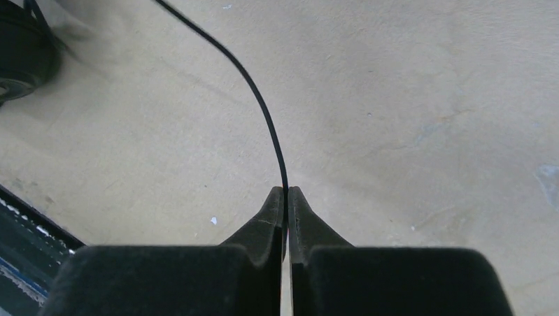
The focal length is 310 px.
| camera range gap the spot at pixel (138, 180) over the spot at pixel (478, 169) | 6.8 cm. |
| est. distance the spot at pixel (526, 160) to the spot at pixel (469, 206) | 4.2 cm. |
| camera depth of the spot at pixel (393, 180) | 19.5 cm. |
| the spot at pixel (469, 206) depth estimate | 18.6 cm. |
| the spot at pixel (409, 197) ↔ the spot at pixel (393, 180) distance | 1.5 cm. |
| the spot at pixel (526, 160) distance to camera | 17.3 cm. |
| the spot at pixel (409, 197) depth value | 19.5 cm. |
